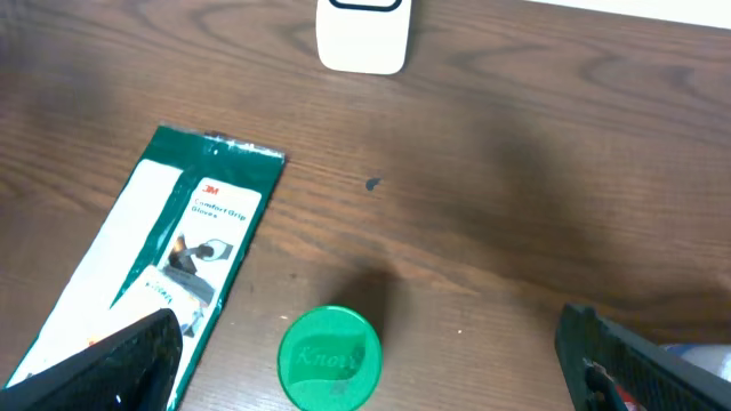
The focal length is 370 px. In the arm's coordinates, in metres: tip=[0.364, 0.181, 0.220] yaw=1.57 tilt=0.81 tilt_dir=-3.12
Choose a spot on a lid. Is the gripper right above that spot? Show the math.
Lid: at (329, 357)
Where the gripper would land: (368, 347)
Gap right in the picture: about -0.024 m
Gap up in the picture: about -0.006 m
Picture right, in the arm's axes = (cos(yaw), sin(yaw)) = (cos(1.57), sin(1.57)) = (0.001, 1.000)
Picture up, in the arm's axes = (-sin(yaw), cos(yaw)) = (-1.000, 0.001)
Move = gap right * picture right + gap up * picture up = -0.024 * (0.001, 1.000) + (-0.006) * (-1.000, 0.001) = (0.006, -0.024) m
New position = tip + move = (0.364, 0.181) + (0.006, -0.024) = (0.370, 0.157) m
Distance to move = sqrt(0.006^2 + (-0.024)^2) = 0.025 m
Lined up (within 0.02 m)? 0.025 >= 0.02, so no
